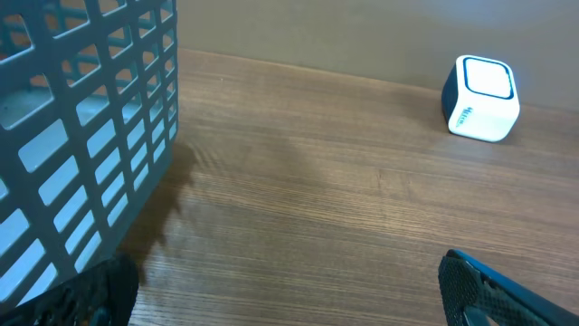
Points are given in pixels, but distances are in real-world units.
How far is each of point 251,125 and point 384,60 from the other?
1.036 feet

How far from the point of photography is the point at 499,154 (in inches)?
16.98

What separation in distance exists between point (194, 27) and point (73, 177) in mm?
502

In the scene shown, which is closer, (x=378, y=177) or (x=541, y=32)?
(x=378, y=177)

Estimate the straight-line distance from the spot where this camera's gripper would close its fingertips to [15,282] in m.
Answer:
0.130

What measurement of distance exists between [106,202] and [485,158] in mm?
466

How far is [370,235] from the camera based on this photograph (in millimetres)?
294

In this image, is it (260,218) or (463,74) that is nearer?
(260,218)

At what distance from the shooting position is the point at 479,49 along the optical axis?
0.530m

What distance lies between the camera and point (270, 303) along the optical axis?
233mm

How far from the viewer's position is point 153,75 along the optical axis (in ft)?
0.752

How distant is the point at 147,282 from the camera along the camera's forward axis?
23.4cm

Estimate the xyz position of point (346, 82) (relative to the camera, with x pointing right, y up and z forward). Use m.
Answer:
(0.105, 0.152, 0.554)

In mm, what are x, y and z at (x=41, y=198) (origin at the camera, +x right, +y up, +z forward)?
(-117, -17, 136)

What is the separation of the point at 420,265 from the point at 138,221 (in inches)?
10.56

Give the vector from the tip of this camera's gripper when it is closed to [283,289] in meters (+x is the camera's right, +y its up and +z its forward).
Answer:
(-0.005, -0.071, 0.148)

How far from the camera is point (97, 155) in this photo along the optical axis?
175 millimetres

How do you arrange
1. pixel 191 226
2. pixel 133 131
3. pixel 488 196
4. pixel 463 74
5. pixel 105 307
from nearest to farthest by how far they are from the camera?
pixel 105 307, pixel 133 131, pixel 191 226, pixel 488 196, pixel 463 74

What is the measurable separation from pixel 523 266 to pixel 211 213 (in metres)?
0.313

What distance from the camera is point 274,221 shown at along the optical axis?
0.966ft

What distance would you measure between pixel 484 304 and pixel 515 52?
625 mm

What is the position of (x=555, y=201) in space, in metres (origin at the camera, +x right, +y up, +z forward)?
(0.335, -0.048, 0.366)

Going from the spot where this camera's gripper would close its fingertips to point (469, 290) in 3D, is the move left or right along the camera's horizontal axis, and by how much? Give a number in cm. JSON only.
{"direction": "right", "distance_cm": 4.9}

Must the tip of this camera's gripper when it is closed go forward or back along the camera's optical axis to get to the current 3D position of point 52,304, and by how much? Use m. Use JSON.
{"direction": "back", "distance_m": 0.034}

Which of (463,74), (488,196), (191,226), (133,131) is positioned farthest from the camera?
(463,74)

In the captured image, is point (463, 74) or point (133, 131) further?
point (463, 74)

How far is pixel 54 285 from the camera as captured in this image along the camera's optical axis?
159 mm
